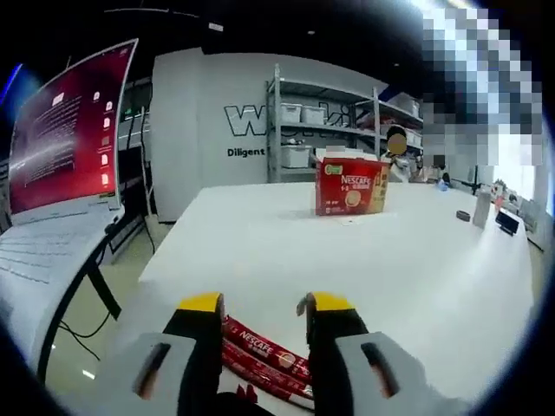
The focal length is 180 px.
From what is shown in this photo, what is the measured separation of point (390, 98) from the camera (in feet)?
8.749

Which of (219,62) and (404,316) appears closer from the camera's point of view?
(404,316)

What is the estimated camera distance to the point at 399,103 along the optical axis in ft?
8.426

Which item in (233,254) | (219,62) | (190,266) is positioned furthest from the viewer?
(219,62)

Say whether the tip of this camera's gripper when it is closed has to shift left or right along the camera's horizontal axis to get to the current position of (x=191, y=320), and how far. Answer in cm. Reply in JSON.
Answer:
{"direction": "left", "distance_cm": 3.7}

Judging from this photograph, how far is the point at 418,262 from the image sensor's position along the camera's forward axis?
26.5cm

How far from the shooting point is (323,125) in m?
2.018

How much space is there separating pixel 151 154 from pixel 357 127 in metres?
3.252

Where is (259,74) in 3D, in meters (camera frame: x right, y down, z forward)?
(-0.182, -2.025, 2.170)

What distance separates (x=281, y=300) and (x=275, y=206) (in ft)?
1.358

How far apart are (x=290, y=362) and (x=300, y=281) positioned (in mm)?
147

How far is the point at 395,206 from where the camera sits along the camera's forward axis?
60.4 cm

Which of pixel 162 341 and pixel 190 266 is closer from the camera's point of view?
pixel 162 341

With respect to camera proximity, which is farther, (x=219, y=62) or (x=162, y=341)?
(x=219, y=62)

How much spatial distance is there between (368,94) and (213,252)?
371.5 cm

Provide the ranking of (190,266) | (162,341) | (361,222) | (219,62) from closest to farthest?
(162,341), (190,266), (361,222), (219,62)

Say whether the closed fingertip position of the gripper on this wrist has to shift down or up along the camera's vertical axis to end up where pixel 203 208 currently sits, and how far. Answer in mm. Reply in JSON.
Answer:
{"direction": "up", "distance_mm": 57}

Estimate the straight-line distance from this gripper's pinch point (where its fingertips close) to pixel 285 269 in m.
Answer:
0.175

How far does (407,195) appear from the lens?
0.783 meters

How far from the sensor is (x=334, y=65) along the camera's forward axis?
2283 millimetres

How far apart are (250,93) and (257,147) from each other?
33.50 inches

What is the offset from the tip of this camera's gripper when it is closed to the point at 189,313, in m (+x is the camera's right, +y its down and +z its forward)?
(-0.041, 0.003, -0.047)

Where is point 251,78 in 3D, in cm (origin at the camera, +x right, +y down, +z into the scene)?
(-29.4, -193.8, 217.3)

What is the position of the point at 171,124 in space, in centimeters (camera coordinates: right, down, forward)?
(-132.5, -113.0, 195.4)

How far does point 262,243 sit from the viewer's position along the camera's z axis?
379mm

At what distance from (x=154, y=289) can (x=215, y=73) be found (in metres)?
2.843

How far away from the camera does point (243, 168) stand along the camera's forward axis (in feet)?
8.515
